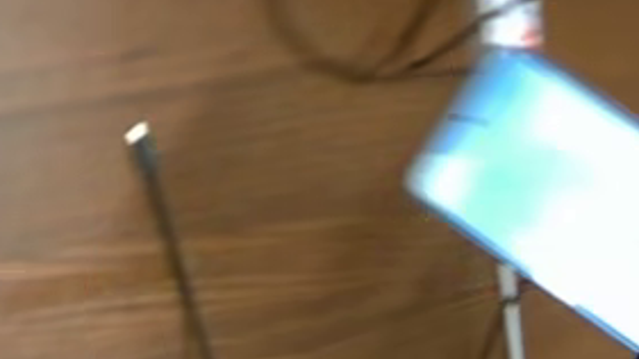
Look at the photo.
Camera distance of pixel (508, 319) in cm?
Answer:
66.5 cm
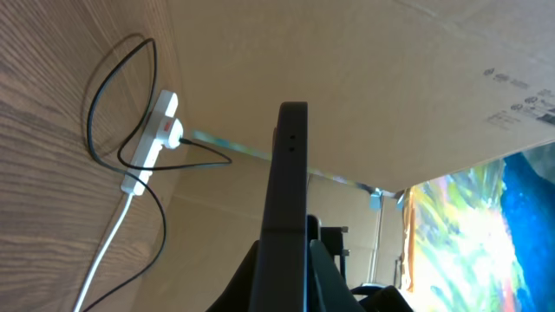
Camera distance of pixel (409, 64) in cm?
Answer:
45.5 cm
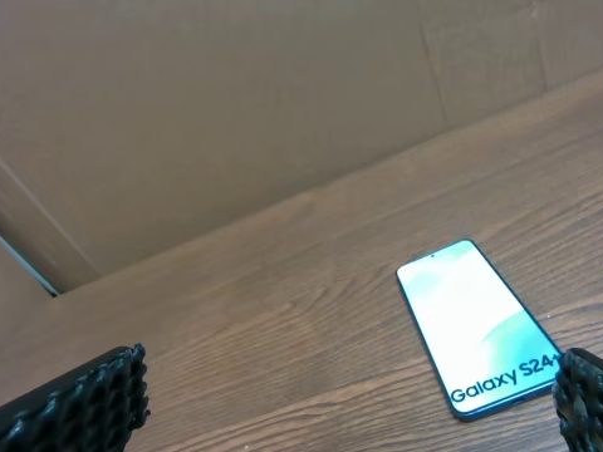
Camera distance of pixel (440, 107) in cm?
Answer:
57.4 cm
